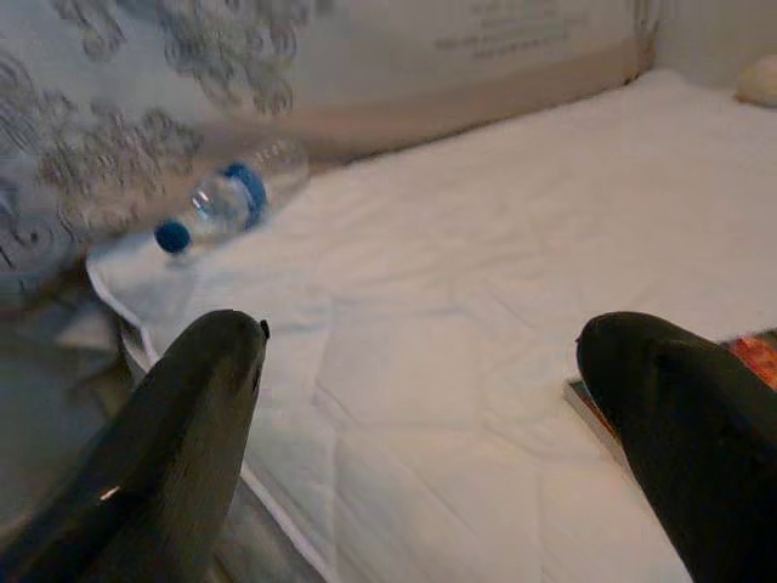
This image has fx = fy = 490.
1. Which side of the book is the inner side, facing the bottle located at x=251, y=188, in the image, right or left?
Left
2. Would tapping the book from the left move it closer to the middle of the image?
No
